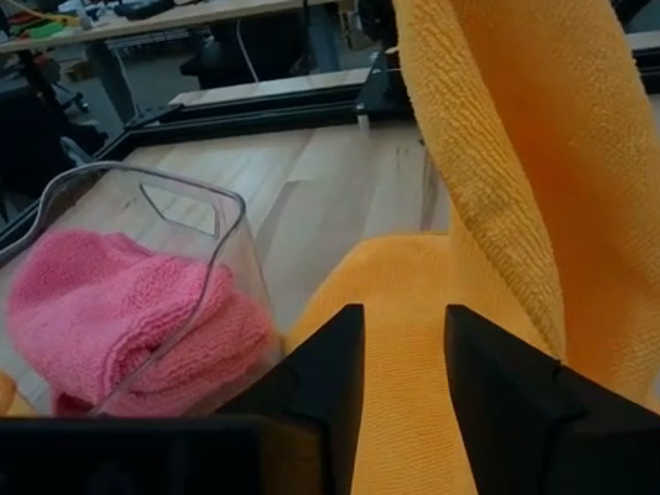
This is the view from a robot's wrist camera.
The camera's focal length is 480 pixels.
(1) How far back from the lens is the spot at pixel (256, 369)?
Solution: about 0.27 m
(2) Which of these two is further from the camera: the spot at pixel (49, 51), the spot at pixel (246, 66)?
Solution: the spot at pixel (49, 51)
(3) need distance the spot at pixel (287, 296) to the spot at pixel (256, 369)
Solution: about 0.07 m
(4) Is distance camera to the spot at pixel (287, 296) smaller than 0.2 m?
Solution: no
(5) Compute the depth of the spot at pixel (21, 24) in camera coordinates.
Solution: about 2.17 m
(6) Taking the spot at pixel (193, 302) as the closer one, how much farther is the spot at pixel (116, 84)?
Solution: about 2.12 m
